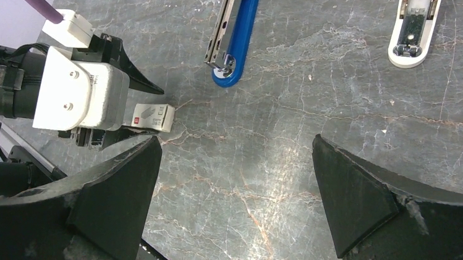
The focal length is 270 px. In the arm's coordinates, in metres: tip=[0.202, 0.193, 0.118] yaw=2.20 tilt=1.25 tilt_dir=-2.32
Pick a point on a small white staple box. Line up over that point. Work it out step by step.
Small white staple box: at (153, 116)
Going straight down, the gripper lands at: (296, 163)
Gap right in the image: about -0.166 m
Gap up in the image: about 0.064 m
Image right, in the arm's axes = (cos(yaw), sin(yaw)) = (cos(2.20), sin(2.20)) = (-0.589, 0.808)
Image up, in the arm's axes = (-sin(yaw), cos(yaw)) = (-0.808, -0.589)
Move = gap right * image right + gap up * image up = -0.166 * (-0.589, 0.808) + 0.064 * (-0.808, -0.589) = (0.046, -0.172) m
Target = tip + move = (0.202, 0.193) + (0.046, -0.172) = (0.248, 0.021) m
Length of the move = sqrt(0.046^2 + (-0.172)^2) = 0.178 m
Lined up already (within 0.02 m)? 0.178 >= 0.02, so no
